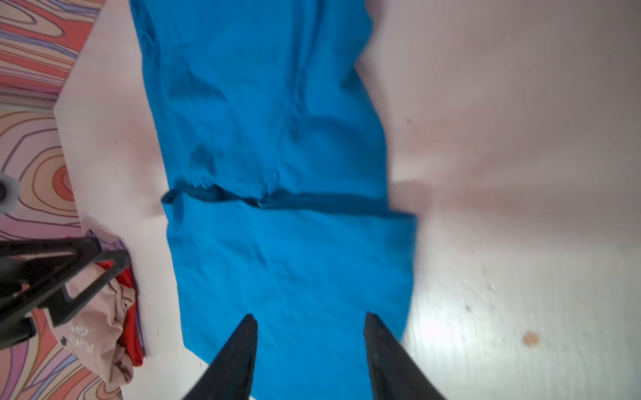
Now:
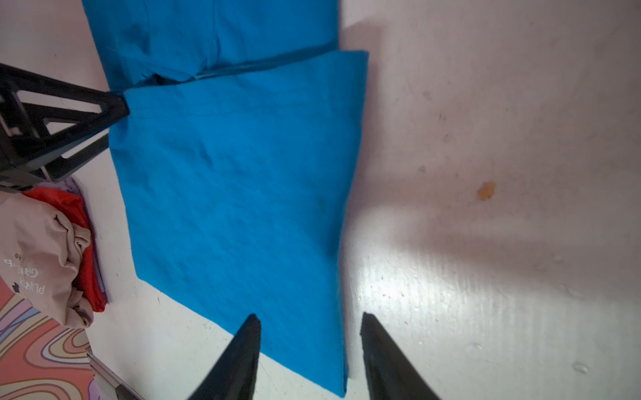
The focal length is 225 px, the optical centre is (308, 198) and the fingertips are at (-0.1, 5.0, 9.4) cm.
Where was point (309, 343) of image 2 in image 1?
out of view
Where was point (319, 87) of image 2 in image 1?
[376, 238]
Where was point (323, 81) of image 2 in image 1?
[379, 234]
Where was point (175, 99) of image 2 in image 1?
[236, 212]
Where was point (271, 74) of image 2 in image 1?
[330, 217]
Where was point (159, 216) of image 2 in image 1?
[211, 297]
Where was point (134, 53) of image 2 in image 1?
[200, 172]
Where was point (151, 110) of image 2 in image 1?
[214, 218]
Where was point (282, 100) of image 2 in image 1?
[341, 241]
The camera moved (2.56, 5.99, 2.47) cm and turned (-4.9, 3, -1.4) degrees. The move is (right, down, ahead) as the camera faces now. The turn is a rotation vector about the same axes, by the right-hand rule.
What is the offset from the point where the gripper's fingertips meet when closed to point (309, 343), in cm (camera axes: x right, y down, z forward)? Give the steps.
Match in image 1: out of view, so can't triangulate
Depth ≈ 15.5 cm
Right of the camera ≈ 0.1 cm
Down from the camera ≈ 9.4 cm
From the fingertips = (right, down, depth) - fingertips = (0.1, 9.4, 15.5) - (-0.1, 5.0, 9.4) = (0.2, 4.4, 6.1) cm
Between the fingers? no
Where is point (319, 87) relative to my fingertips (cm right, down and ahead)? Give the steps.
Match in image 1: (376, 238)
Lens distortion: small
Without the rotation = (376, 238) rotated by (4.9, -3, 1.4) degrees = (362, 219)
Parallax in y = 219 - 87 = 132 px
Pixels from centre = 219 - 198 = 21 px
Depth = (focal length * move down - pixels from centre * move ahead) / parallax = (225 * 5.99 - 21 * 2.47) / 132 = (1347.75 - 51.87) / 132 = 1295.88 / 132 = 9.8 cm
Right of the camera ≈ 0.5 cm
Down from the camera ≈ -4.6 cm
From the fingertips = (right, down, depth) - fingertips = (0.5, -4.6, 9.8) - (-0.1, 5.0, 9.4) = (0.6, -9.6, 0.4) cm
Between the fingers? no
